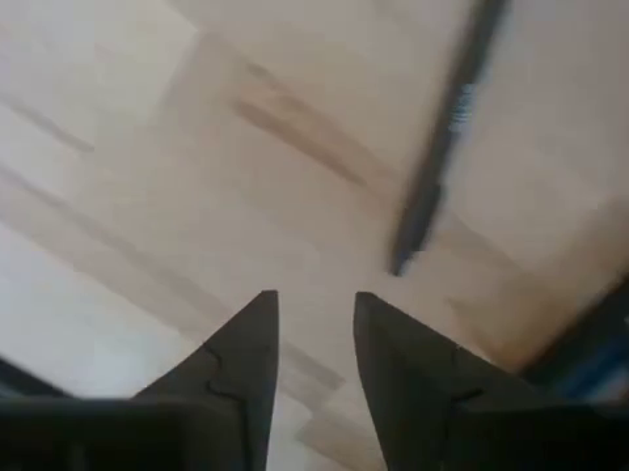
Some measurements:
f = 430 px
Tell me: point [46, 284] or point [557, 29], which is nearer the camera? Answer: point [557, 29]
How far does the camera sit from point [604, 348]? Answer: 195 mm
So how far away from us is point [557, 144] in this picture? Answer: 181 mm
Compute the depth of point [95, 194] in camera coordinates. Answer: 179 mm
Tell me the distance from the viewpoint to point [168, 242]. Answer: 190 mm
What is the depth value of point [519, 340]? Answer: 217 mm
